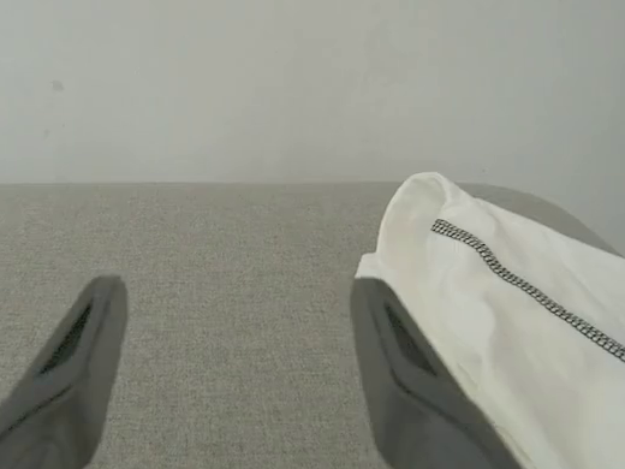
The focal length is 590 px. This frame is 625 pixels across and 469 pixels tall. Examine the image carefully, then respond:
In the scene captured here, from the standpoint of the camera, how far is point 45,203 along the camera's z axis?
15.29 inches

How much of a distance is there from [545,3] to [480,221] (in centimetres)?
34.4

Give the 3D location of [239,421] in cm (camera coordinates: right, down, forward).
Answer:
(-3.0, 7.7, 24.1)

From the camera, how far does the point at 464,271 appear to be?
289 millimetres

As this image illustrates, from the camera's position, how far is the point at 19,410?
0.07 meters

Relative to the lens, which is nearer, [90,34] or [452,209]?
[452,209]

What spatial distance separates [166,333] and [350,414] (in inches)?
3.67

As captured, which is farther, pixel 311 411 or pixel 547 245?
pixel 547 245

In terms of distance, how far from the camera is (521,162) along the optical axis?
0.64 meters

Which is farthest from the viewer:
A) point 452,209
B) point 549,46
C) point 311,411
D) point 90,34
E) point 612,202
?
point 612,202

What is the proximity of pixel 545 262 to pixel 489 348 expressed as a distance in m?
0.08

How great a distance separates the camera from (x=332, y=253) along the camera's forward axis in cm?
37.0

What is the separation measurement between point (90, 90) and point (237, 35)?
0.473 feet

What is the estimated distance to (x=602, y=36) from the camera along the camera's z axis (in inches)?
23.00

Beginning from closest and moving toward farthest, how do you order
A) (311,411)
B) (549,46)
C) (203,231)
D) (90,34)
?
(311,411) < (203,231) < (90,34) < (549,46)

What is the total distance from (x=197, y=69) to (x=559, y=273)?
361 mm

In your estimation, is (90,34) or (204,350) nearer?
(204,350)

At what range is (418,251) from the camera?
0.31 meters

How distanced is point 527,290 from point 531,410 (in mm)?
69

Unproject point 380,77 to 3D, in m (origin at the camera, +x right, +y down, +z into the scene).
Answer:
(0.063, -0.149, 0.567)

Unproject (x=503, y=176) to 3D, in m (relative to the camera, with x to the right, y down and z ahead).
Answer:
(0.198, -0.062, 0.648)

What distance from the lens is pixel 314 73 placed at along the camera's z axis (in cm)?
55.4

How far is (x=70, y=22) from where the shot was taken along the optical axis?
1.598 ft
